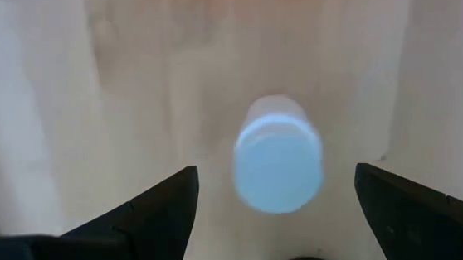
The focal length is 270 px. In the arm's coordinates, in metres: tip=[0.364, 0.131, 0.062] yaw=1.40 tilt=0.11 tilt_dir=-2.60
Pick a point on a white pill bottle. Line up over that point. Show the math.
White pill bottle: pixel (278, 153)
Where the gripper would land: (275, 173)
Gap right in the image ≈ 0.001 m
Gap up in the image ≈ 0.013 m
Image right, in the arm's axes = (cos(yaw), sin(yaw)) = (cos(1.40), sin(1.40)) = (0.170, 0.985)
Image up, in the arm's axes = (-sin(yaw), cos(yaw)) = (-0.985, 0.170)
Move = gap right * image right + gap up * image up = 0.001 * (0.170, 0.985) + 0.013 * (-0.985, 0.170) = (-0.013, 0.003) m
New position = tip + move = (0.364, 0.131) + (-0.013, 0.003) = (0.351, 0.134) m
Distance to move = sqrt((-0.013)^2 + 0.003^2) = 0.013 m
Lined up already (within 0.02 m)? 0.013 < 0.02, so yes
